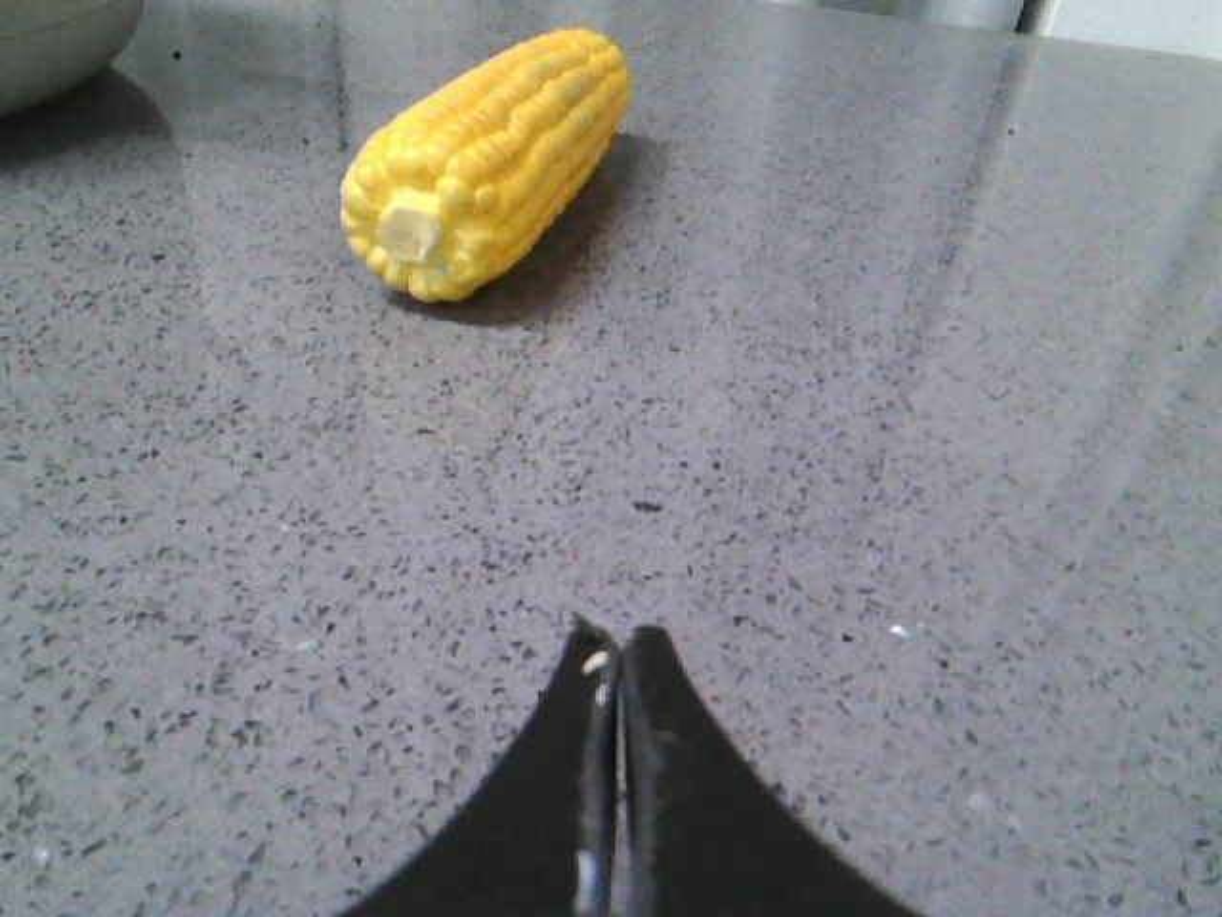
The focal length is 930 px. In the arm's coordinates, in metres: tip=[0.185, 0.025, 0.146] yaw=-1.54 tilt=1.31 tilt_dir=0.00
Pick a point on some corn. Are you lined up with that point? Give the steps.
Corn: at (455, 190)
Where the gripper would land if lowered straight down: (604, 862)
Error right in the picture ≈ -0.037 m
Error up in the picture ≈ 0.147 m
Picture right, in the arm's axes = (cos(yaw), sin(yaw)) = (cos(-1.54), sin(-1.54)) = (0.031, -1.000)
Picture up, in the arm's axes = (-sin(yaw), cos(yaw)) = (1.000, 0.031)
Move = error right × picture right + error up × picture up = -0.037 × (0.031, -1.000) + 0.147 × (1.000, 0.031) = (0.146, 0.042) m
New position = tip + move = (0.185, 0.025) + (0.146, 0.042) = (0.331, 0.067) m
Length of the move = √(0.146² + 0.042²) = 0.152 m
Lined up (within 0.02 m)? 0.152 ≥ 0.02, so no
